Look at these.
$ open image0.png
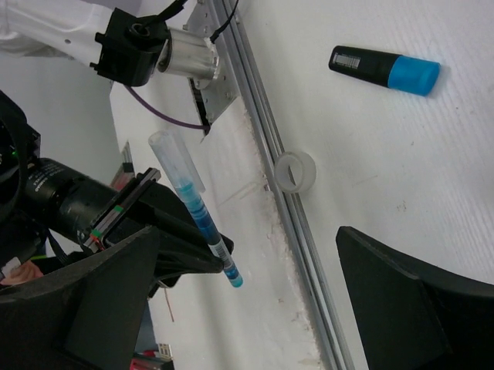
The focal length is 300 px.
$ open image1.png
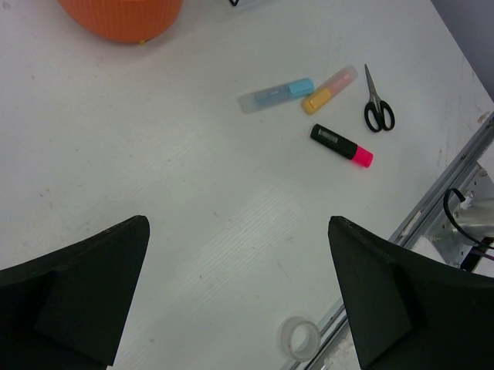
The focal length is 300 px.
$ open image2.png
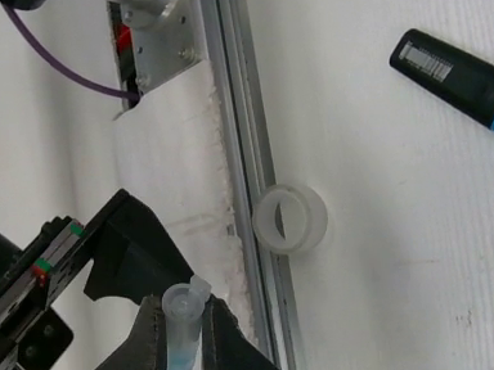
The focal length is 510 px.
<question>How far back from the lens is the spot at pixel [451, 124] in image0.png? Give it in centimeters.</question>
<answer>That's 23.3 cm.</answer>
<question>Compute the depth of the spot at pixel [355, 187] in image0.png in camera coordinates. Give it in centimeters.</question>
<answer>I'd estimate 30.4 cm.</answer>
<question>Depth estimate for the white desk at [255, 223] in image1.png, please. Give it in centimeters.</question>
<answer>Around 39.7 cm.</answer>
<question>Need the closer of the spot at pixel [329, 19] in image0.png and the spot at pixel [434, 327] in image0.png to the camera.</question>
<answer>Pretty sure it's the spot at pixel [434, 327] in image0.png.</answer>
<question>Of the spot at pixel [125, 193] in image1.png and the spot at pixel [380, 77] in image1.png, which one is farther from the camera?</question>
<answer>The spot at pixel [380, 77] in image1.png is more distant.</answer>
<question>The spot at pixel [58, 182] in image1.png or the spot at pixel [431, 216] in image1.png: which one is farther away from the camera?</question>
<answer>The spot at pixel [431, 216] in image1.png is the farther one.</answer>
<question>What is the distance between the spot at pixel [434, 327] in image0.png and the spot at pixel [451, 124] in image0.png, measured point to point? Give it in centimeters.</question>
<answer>About 21.3 cm.</answer>
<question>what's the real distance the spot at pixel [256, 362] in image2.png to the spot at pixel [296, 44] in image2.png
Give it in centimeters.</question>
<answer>Close to 31.2 cm.</answer>
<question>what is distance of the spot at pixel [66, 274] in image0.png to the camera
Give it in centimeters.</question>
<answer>Around 8.8 cm.</answer>
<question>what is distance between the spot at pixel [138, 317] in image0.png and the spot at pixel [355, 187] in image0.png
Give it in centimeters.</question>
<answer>Roughly 24.3 cm.</answer>
